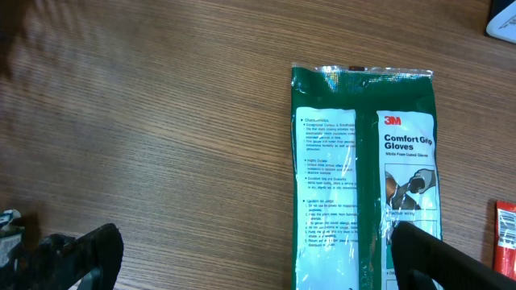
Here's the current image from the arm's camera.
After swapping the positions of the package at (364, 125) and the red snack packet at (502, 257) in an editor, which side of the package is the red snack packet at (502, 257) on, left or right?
left

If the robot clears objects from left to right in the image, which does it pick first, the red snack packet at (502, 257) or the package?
the package

